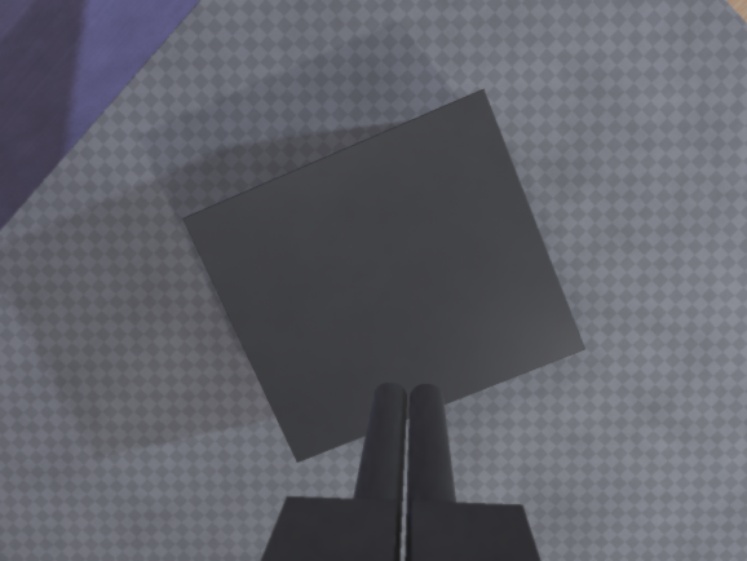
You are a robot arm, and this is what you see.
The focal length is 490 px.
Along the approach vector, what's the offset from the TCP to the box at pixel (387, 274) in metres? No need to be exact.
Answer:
0.15m
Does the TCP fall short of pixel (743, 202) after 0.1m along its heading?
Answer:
yep
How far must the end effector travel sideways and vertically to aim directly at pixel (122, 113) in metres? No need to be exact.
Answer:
0.21m left, then 0.11m up
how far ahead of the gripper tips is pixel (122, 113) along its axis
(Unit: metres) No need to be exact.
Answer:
0.23m
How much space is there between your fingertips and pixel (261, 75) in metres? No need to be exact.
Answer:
0.29m
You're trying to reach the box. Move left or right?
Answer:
left
